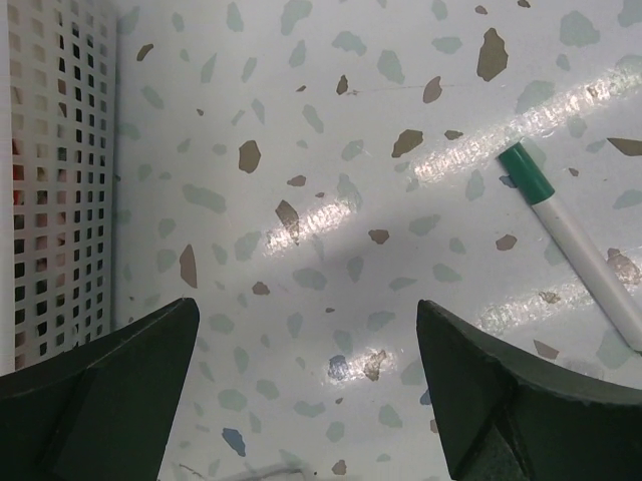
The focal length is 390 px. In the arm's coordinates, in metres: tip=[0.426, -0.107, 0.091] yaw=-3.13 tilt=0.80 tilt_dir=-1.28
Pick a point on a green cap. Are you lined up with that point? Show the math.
Green cap: pixel (527, 175)
Where the gripper would land if lowered vertically: (348, 276)
Error right in the image ~ 0.091 m
Error up in the image ~ 0.056 m
Image right, in the arm's axes = (cos(yaw), sin(yaw)) = (cos(-3.13), sin(-3.13)) = (-1.000, -0.012)
Image up, in the arm's axes = (-sin(yaw), cos(yaw)) = (0.012, -1.000)
Move = error right * image right + error up * image up = 0.091 * (-1.000, -0.012) + 0.056 * (0.012, -1.000) = (-0.090, -0.057) m
Goal = tip + move = (0.426, -0.107) + (-0.090, -0.057) = (0.336, -0.164) m
Distance to move = sqrt((-0.090)**2 + (-0.057)**2) = 0.107 m
Lined up (within 0.02 m)? 0.107 >= 0.02, so no
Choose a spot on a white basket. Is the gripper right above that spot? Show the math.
White basket: pixel (61, 39)
Where the gripper would land if lowered vertically: (348, 276)
Error right in the image ~ -0.127 m
Error up in the image ~ 0.117 m
Image right, in the arm's axes = (cos(yaw), sin(yaw)) = (cos(-3.13), sin(-3.13)) = (-1.000, -0.012)
Image up, in the arm's axes = (-sin(yaw), cos(yaw)) = (0.012, -1.000)
Move = error right * image right + error up * image up = -0.127 * (-1.000, -0.012) + 0.117 * (0.012, -1.000) = (0.128, -0.115) m
Goal = tip + move = (0.426, -0.107) + (0.128, -0.115) = (0.554, -0.222) m
Distance to move = sqrt(0.128**2 + (-0.115)**2) = 0.172 m
Lined up (within 0.02 m)? 0.172 >= 0.02, so no
